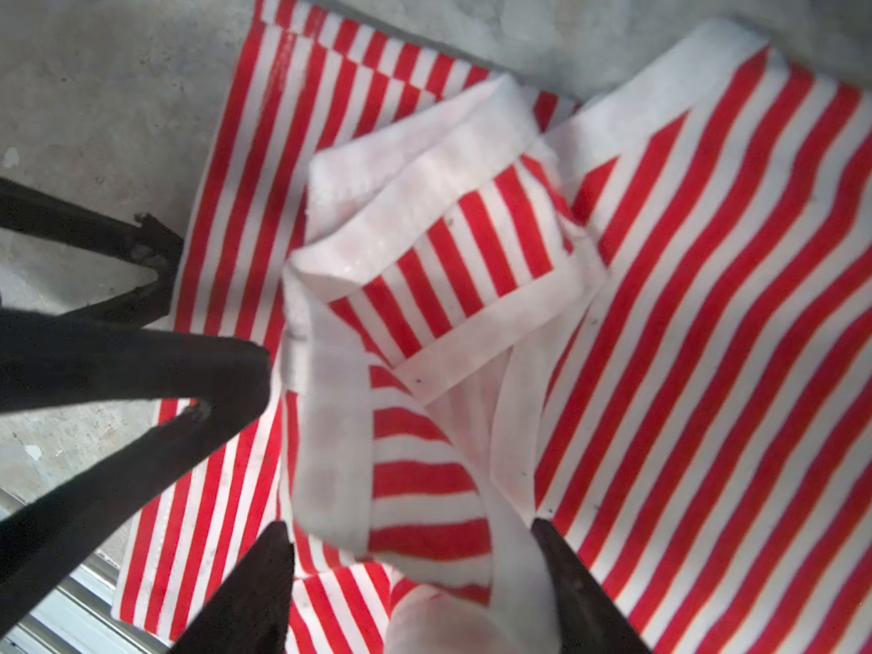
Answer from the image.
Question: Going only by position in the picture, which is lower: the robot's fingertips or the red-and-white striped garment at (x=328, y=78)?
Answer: The robot's fingertips are lower in the picture.

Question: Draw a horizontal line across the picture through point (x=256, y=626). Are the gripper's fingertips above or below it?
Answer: The gripper's fingertips appear above point (x=256, y=626) in the picture.

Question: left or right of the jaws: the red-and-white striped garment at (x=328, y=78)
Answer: The answer is left.

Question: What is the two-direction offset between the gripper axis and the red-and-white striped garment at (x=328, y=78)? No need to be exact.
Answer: The gripper should go 2 centimeters to the left and 8 centimeters up.

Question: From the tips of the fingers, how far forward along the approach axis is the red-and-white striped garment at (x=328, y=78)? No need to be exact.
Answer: 8 centimeters ahead.

